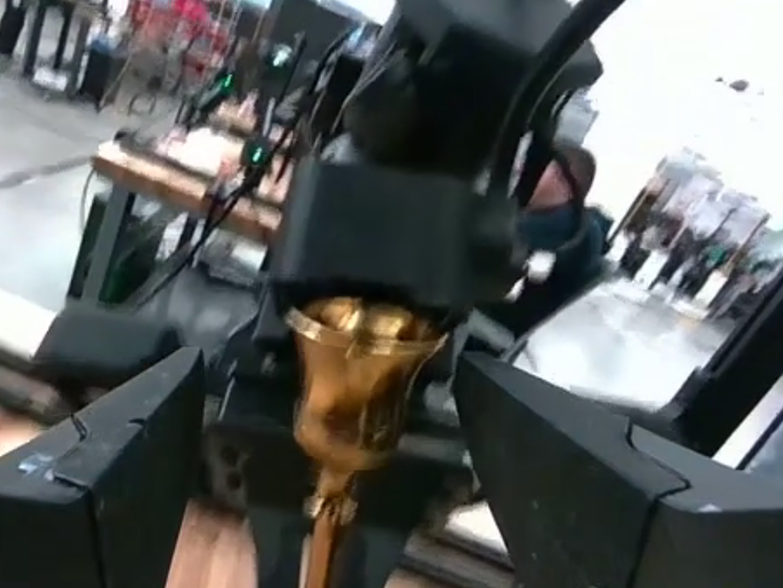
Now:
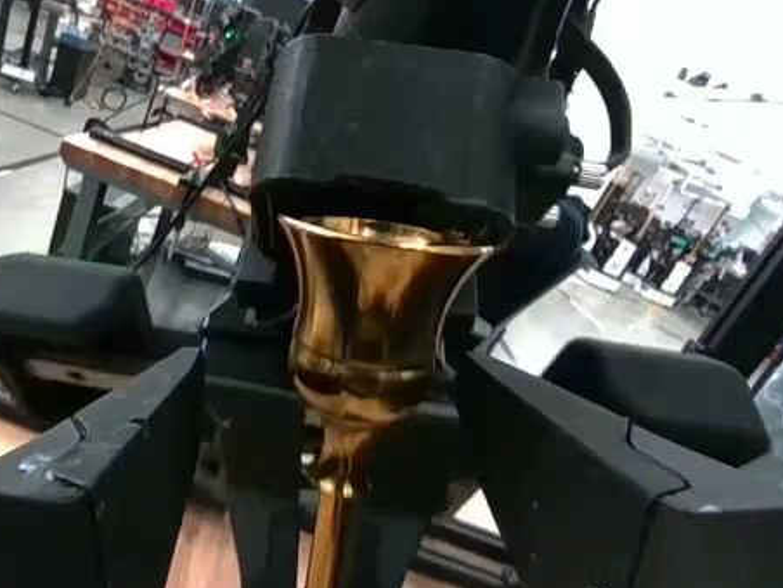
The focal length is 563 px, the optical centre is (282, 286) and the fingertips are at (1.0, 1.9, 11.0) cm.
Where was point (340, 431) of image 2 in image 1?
[333, 470]
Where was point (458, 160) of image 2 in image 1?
[425, 266]
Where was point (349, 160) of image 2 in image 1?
[342, 264]
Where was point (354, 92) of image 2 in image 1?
[347, 212]
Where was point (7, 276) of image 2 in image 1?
[71, 329]
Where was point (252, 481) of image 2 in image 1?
[268, 499]
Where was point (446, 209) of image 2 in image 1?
[416, 305]
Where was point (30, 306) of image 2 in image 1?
[86, 355]
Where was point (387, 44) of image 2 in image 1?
[373, 171]
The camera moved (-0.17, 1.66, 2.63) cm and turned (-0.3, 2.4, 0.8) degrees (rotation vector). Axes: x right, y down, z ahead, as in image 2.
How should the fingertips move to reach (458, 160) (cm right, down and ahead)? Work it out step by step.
Match in image 1: (425, 266)
Lens distortion: small
With the camera's turn undone = (425, 266) rotated by (0.3, -2.4, -0.8) degrees = (400, 261)
Parallax in y = 261 - 160 = 101 px
Pixels from centre = 261 - 286 = -25 px
Depth = (focal length * move down - pixels from centre * move ahead) / parallax = (563 * 1.66 - (-25) * 2.63) / 101 = (934.58 - (-65.75)) / 101 = 1000.33 / 101 = 9.9 cm
Right of the camera = (x - centre x) * depth / focal length = (458 - 282) * 9.9 / 563 = 3.1 cm
Down from the camera = (y - centre y) * depth / focal length = (160 - 286) * 9.9 / 563 = -2.2 cm
From the fingertips = (right, down, depth) - fingertips = (3.1, -2.2, 9.9) - (1.0, 1.9, 11.0) = (2.1, -4.1, -1.1) cm
Between the fingers? no
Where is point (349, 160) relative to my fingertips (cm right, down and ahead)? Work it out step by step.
Match in image 1: (342, 264)
Lens distortion: small
With the camera's turn undone = (342, 264) rotated by (0.3, -2.4, -0.8) degrees = (318, 260)
Parallax in y = 260 - 160 = 100 px
Pixels from centre = 260 - 286 = -26 px
Depth = (focal length * move down - pixels from centre * move ahead) / parallax = (563 * 1.66 - (-26) * 2.63) / 100 = (934.58 - (-68.38)) / 100 = 1002.96 / 100 = 10.0 cm
Right of the camera = (x - centre x) * depth / focal length = (349 - 282) * 10.0 / 563 = 1.2 cm
Down from the camera = (y - centre y) * depth / focal length = (160 - 286) * 10.0 / 563 = -2.2 cm
From the fingertips = (right, down, depth) - fingertips = (1.2, -2.2, 10.0) - (1.0, 1.9, 11.0) = (0.2, -4.1, -1.0) cm
Between the fingers? no
